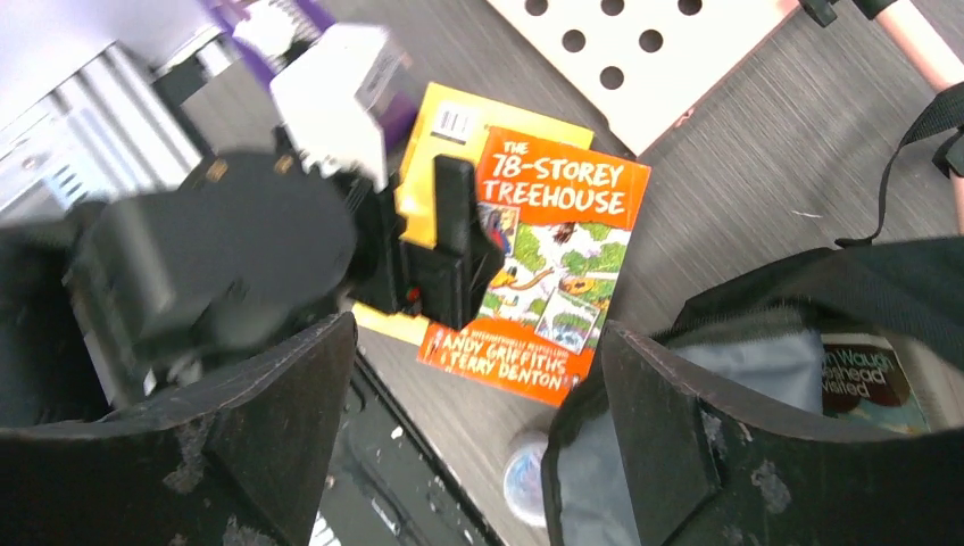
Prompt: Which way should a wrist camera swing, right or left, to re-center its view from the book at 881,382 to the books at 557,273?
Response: left

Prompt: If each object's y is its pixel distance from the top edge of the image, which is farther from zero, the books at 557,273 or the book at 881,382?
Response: the book

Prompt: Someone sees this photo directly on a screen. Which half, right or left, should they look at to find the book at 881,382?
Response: right

